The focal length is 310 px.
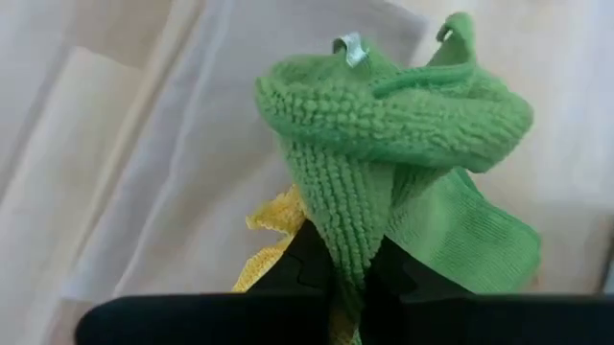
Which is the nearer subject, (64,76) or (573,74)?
(64,76)

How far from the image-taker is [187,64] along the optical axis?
0.191 m

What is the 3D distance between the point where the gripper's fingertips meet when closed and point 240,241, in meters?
0.094

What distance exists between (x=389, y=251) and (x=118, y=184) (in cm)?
16.8

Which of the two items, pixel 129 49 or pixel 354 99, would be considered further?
pixel 129 49

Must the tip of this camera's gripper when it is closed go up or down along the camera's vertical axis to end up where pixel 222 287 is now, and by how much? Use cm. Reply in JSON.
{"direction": "down", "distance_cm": 4.8}

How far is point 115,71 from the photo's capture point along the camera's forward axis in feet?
0.608

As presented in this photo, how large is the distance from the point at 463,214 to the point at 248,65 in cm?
16.3

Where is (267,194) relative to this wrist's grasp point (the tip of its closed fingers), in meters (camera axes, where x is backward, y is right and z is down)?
(-0.080, -0.035, -0.006)

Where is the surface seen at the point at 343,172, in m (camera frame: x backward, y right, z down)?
(-0.076, 0.009, 0.000)

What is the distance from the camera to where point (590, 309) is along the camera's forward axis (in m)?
0.035

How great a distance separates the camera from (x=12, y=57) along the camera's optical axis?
0.590 ft

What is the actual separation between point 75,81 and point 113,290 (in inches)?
4.91

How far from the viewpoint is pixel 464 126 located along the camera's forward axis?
0.252 feet

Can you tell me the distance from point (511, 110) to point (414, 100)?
29mm

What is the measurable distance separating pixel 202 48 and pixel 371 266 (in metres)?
0.177

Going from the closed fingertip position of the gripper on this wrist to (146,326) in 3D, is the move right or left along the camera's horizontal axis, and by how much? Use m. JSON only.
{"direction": "left", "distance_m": 0.029}

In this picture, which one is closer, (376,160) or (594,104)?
(376,160)

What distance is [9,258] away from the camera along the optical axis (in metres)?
0.171

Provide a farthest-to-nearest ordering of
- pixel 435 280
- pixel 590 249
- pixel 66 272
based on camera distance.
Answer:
pixel 590 249, pixel 66 272, pixel 435 280

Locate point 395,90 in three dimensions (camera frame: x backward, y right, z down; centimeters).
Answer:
(-8.1, 2.3, -2.2)

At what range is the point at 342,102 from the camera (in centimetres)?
7.2

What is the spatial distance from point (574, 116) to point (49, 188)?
34.4cm

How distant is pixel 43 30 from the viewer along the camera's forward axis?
18.3 centimetres

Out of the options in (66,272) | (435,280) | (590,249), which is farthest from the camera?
(590,249)

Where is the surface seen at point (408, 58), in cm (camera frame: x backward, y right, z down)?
(-20.7, 6.7, -7.7)

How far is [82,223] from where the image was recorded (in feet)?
0.579
